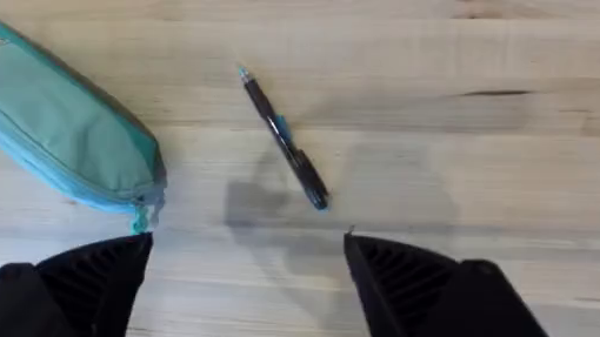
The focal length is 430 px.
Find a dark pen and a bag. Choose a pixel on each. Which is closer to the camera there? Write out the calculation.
Dark pen: pixel (282, 139), depth: about 37.5 cm
Bag: pixel (15, 100), depth: about 31.7 cm
Compare the depths: 31.7 < 37.5
Closer: bag
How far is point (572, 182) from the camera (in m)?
0.36
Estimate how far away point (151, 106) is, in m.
0.39
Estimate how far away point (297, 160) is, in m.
0.38
